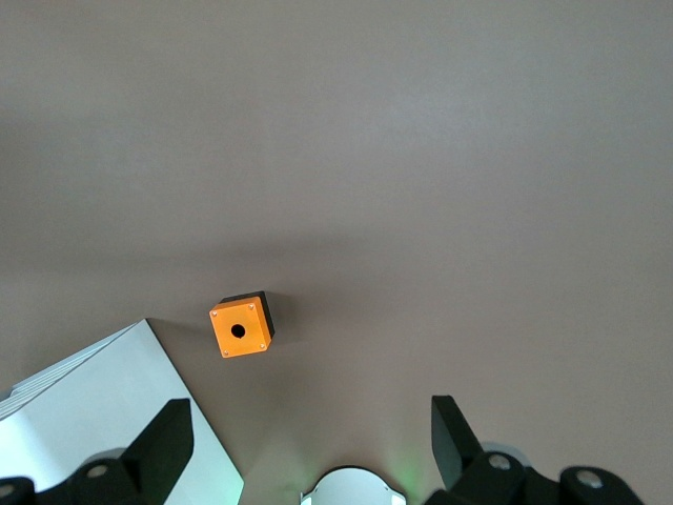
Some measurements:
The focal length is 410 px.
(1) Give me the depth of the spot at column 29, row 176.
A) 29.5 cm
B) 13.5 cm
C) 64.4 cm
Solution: C
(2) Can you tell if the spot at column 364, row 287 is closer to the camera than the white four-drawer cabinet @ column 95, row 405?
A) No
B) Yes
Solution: A
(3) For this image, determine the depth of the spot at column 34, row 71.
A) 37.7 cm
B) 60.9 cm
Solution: B
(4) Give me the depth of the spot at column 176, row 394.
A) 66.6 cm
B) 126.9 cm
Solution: A
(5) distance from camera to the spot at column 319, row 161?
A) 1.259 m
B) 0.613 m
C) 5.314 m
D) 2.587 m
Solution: B
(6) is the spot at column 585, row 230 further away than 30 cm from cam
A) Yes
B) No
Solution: A
